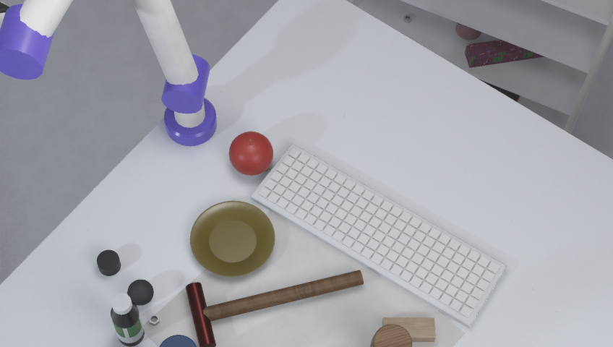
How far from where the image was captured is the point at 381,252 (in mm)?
1854

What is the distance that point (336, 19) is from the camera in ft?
6.951

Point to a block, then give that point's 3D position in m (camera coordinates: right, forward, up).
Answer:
(415, 327), at (0.176, 1.786, -0.250)

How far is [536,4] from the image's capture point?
2.629 m

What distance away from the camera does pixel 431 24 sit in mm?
2818

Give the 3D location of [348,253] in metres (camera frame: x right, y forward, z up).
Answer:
(0.071, 1.857, -0.134)

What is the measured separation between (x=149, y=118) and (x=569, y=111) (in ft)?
3.799

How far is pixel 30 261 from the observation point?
6.072ft

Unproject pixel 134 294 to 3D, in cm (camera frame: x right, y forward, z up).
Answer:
(-27.9, 178.4, -19.6)

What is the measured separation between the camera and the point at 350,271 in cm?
185.4

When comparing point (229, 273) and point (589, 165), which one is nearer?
point (229, 273)

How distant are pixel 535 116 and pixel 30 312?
3.133 ft

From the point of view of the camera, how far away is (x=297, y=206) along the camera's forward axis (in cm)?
189.8

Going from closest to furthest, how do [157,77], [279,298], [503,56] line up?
1. [279,298]
2. [503,56]
3. [157,77]

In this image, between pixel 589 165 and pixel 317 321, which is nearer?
pixel 317 321

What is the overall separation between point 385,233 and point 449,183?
16.0cm

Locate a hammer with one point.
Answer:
(259,301)

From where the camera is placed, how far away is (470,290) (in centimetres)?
182.4

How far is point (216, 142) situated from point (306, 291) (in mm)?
340
